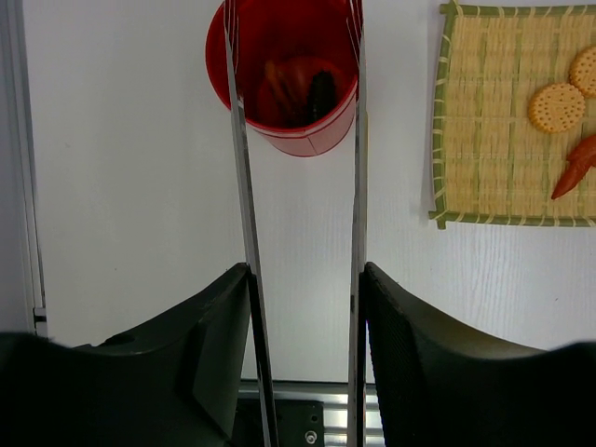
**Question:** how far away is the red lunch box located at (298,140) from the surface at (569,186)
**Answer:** Looks like 27.9 centimeters.

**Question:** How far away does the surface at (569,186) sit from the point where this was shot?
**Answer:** About 35.4 centimeters from the camera.

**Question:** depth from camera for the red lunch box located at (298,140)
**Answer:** Roughly 27.3 centimeters from the viewpoint.

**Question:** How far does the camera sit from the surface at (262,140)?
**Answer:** The camera is 39.4 centimeters from the surface at (262,140).

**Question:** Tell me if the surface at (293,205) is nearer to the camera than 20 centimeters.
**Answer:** no

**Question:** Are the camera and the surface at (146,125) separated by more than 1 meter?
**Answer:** no

